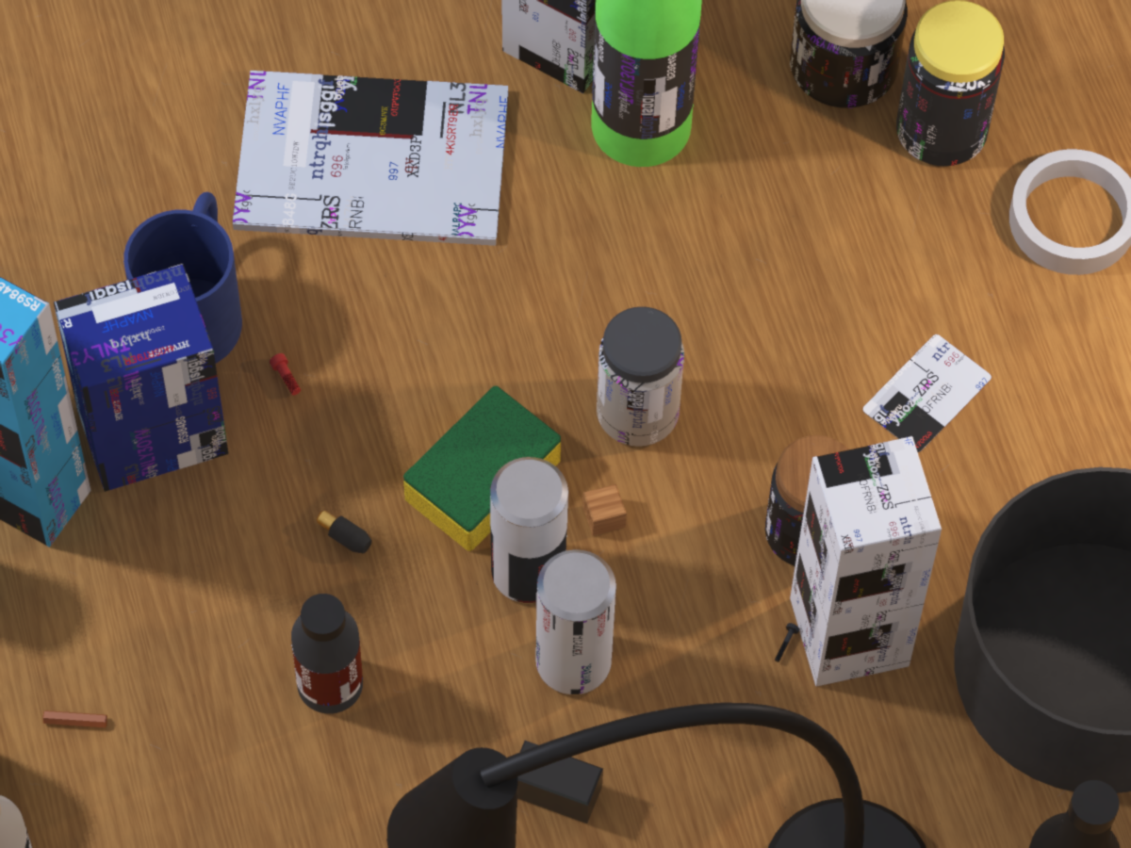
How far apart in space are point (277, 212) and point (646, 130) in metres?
0.281

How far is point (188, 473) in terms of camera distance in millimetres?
2715

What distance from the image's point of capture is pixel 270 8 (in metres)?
2.899

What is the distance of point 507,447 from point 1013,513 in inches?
14.33

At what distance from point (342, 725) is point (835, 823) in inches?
13.78

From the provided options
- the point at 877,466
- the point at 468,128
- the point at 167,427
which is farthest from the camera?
the point at 468,128

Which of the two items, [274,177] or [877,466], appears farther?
[274,177]

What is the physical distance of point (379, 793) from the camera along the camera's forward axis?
260.4 cm

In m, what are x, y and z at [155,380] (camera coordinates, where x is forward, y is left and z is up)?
(2.589, 0.282, 0.030)

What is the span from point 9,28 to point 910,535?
2.853 ft

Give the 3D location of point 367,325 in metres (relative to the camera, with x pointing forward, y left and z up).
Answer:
(2.773, 0.146, 0.073)

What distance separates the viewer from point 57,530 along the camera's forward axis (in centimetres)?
268.2

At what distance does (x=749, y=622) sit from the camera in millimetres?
2667

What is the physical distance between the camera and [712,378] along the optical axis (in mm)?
2756

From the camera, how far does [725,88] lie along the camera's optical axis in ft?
9.421

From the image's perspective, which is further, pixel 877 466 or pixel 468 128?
pixel 468 128

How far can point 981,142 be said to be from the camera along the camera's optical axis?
283.0 cm
